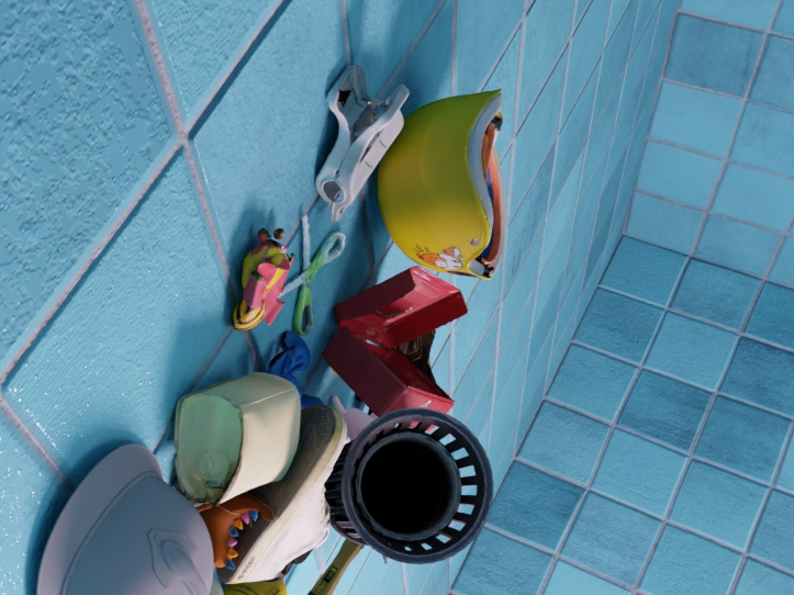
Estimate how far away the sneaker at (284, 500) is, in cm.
107.7
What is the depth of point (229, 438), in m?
0.928
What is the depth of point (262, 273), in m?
0.933
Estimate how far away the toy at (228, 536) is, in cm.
104.7
